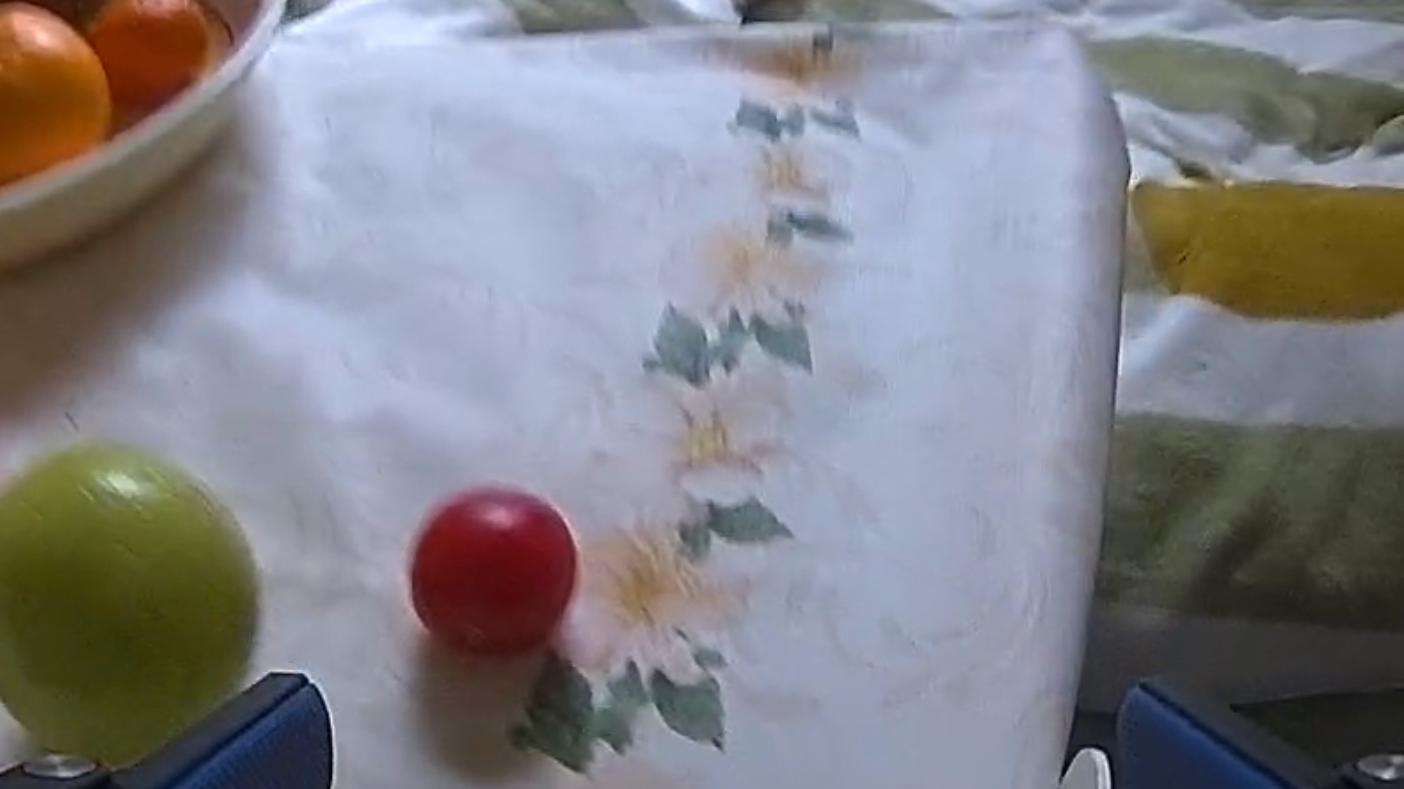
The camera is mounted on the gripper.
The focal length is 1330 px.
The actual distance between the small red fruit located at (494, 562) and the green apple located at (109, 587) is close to 6.6 cm.
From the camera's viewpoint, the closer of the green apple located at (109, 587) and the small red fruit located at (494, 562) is the green apple.
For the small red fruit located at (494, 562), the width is 2.9 cm.
